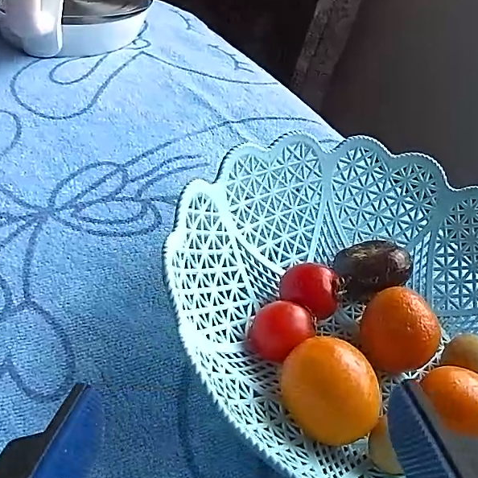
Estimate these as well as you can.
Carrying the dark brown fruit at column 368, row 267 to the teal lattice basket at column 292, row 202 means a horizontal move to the left in the frame.
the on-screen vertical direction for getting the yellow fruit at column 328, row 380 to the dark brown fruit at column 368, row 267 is up
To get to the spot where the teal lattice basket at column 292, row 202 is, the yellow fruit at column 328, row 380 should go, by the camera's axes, 0.2 inches left, 2.9 inches up and 3.3 inches forward.
